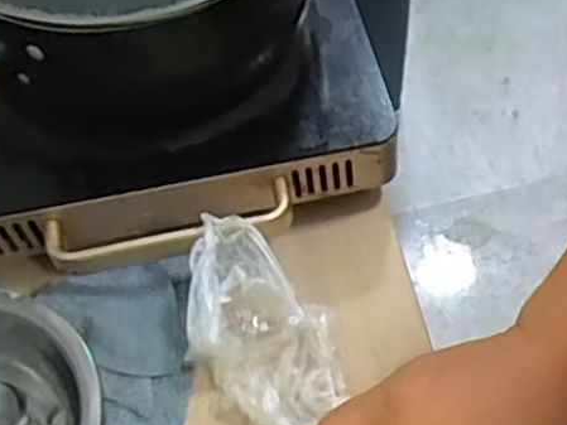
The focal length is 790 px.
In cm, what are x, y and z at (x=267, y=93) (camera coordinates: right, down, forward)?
(-0.8, -7.3, 50.1)

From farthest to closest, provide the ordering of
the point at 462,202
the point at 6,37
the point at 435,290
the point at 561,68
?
the point at 561,68
the point at 462,202
the point at 435,290
the point at 6,37

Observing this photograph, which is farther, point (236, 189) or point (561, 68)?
point (561, 68)

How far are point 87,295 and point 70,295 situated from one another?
10 millimetres

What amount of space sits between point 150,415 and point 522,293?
101.0 centimetres

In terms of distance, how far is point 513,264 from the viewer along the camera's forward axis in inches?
54.41

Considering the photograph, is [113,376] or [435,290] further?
[435,290]

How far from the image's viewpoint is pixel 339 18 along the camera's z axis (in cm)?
54.2

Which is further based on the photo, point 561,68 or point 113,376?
point 561,68

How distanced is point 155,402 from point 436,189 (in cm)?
118.5

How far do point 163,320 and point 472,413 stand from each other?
214 millimetres

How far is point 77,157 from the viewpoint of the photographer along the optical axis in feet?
1.60

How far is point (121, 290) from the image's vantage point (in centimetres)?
49.4

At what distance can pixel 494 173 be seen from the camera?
1558 millimetres

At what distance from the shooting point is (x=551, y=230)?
4.640 ft

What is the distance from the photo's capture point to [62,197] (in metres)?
0.48

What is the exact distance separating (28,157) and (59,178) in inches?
0.82

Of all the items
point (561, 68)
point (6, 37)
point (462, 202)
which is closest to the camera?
point (6, 37)

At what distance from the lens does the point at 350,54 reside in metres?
0.52

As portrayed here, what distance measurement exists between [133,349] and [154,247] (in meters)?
0.06

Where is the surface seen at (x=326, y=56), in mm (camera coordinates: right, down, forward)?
(29, -100, 518)

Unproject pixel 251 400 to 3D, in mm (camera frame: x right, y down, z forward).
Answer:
(-16, 99, 421)

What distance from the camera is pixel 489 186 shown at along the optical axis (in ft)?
5.07
